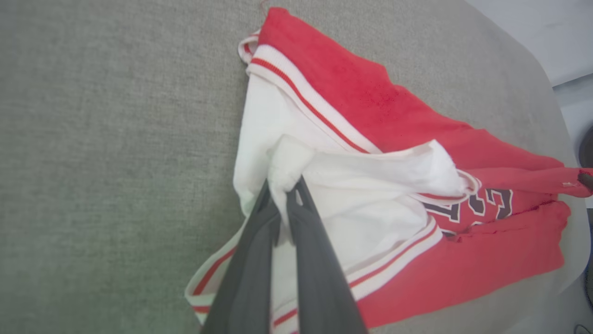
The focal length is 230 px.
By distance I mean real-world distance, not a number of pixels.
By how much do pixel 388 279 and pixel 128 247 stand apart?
14.9 centimetres

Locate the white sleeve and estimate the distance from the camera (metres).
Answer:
[369,200], 0.143 metres

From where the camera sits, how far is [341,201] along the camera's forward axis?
0.435 ft

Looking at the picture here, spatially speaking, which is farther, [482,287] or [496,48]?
[496,48]

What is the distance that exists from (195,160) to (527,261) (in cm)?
35.8

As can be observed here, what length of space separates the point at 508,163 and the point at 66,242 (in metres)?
0.36

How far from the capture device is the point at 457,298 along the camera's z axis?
0.18 metres

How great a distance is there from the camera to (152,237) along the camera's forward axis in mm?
107

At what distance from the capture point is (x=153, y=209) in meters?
0.11

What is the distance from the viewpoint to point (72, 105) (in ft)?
0.34

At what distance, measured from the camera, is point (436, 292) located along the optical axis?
17.0 cm

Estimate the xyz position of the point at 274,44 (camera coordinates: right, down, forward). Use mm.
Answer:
(-13, -71, 141)

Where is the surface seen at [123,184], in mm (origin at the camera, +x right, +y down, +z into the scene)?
(-81, 12, 105)

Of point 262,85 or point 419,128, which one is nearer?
point 262,85

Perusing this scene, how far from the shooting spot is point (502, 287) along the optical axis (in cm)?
23.7

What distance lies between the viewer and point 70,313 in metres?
0.09

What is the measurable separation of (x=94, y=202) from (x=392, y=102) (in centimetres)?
19.7

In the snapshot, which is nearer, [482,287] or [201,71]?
[201,71]
